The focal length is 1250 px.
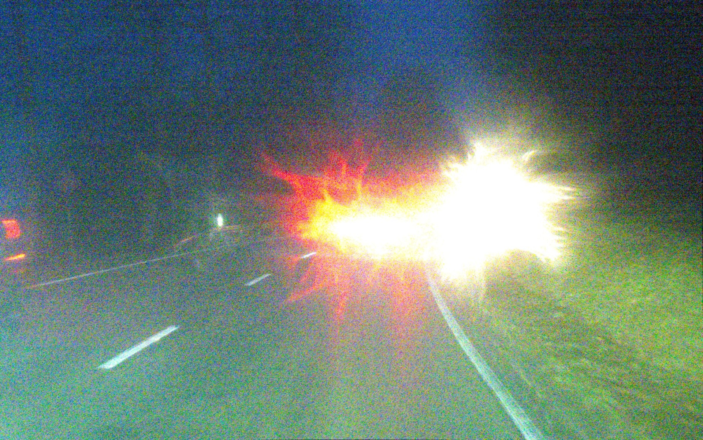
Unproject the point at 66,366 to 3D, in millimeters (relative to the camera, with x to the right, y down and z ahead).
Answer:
(-2516, 1334, 11171)

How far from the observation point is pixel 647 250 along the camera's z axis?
54.8 ft

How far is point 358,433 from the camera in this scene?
818cm

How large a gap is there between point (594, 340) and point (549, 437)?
4876mm

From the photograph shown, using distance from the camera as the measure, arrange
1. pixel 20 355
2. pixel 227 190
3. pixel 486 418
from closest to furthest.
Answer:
pixel 486 418, pixel 20 355, pixel 227 190

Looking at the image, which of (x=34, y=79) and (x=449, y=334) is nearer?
(x=449, y=334)

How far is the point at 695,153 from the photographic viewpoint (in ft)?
91.0

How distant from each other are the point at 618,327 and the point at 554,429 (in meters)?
5.30

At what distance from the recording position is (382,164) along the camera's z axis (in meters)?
28.2

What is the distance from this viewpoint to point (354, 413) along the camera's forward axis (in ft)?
30.0

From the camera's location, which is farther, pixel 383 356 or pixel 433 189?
pixel 433 189

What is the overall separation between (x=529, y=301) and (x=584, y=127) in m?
23.8

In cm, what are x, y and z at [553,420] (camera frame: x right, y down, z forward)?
(141, 141, 870)

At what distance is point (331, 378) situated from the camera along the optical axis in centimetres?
1096

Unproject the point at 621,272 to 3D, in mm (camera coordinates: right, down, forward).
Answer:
(3560, 742, 16429)

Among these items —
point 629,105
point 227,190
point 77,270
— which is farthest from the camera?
point 227,190

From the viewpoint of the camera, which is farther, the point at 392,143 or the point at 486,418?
the point at 392,143

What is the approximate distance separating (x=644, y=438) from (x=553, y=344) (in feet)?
15.8

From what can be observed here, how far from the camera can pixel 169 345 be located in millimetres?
13214

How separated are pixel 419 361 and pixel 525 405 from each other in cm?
280

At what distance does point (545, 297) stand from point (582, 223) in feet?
23.2

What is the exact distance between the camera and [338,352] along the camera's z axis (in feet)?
41.8

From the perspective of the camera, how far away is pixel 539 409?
368 inches
